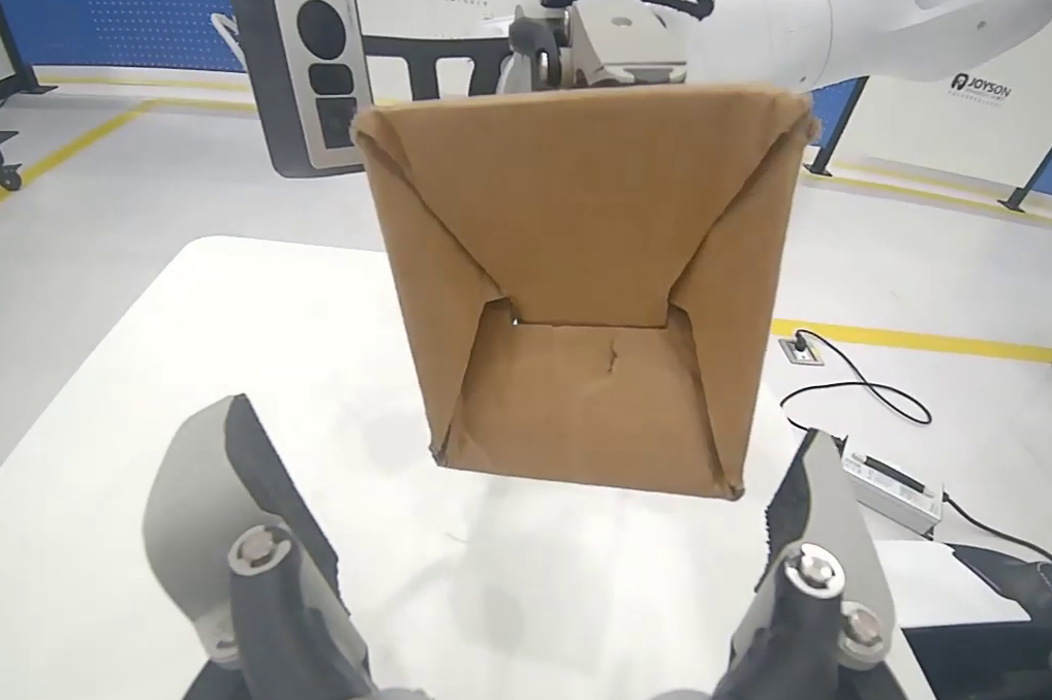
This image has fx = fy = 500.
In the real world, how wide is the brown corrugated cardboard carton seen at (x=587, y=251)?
~7.5cm
